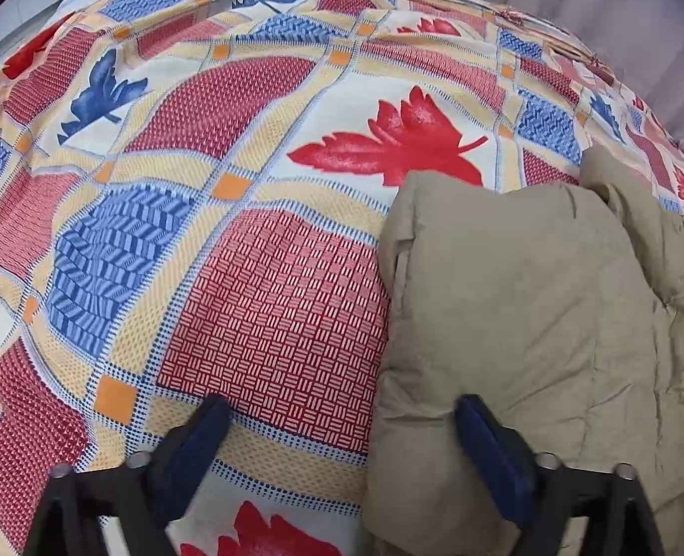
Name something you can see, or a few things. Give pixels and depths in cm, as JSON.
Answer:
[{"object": "patchwork bedspread", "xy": [189, 219], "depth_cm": 14.4}]

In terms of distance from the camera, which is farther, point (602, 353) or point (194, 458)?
point (602, 353)

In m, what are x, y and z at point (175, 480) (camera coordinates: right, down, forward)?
(-0.045, 0.053, 0.060)

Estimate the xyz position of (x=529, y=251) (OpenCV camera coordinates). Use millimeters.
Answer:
(92, -15, 131)

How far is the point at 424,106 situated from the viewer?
22.2 centimetres

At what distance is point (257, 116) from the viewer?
0.185 meters

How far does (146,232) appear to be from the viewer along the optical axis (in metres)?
0.138

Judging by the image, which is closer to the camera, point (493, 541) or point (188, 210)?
point (493, 541)

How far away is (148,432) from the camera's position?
9.8 cm

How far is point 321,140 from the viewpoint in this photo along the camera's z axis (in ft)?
0.617

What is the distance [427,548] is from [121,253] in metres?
0.190

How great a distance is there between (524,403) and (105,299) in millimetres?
193

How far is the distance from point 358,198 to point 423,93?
142 millimetres

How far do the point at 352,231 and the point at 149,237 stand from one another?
10.6cm

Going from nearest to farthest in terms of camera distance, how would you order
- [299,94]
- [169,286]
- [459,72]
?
1. [169,286]
2. [299,94]
3. [459,72]

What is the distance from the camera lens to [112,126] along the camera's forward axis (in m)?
0.180

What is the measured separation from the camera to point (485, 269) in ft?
0.399

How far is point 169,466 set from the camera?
6.1 cm
